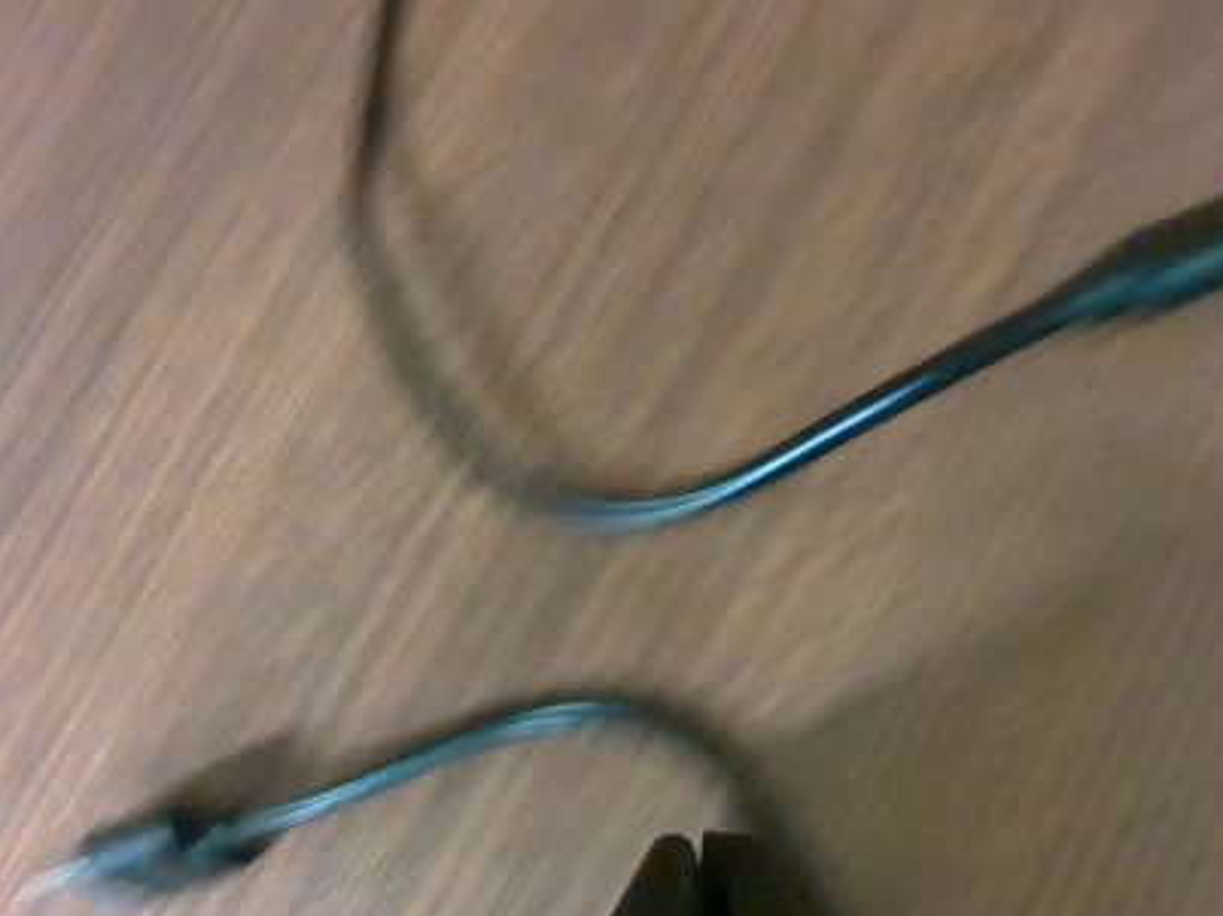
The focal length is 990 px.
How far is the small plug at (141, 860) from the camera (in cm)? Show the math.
Actual size: about 1.1 cm
Endpoints: (130, 823), (153, 899)
Size in pixels = sqrt((153 - 130)^2 + (899 - 823)^2) = 79 px
Depth = focal length * actual size / size in pixels = 990 * 1.1 / 79 = 13.8 cm
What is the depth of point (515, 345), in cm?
12.8
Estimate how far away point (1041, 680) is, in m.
0.090
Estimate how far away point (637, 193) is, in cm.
12.6
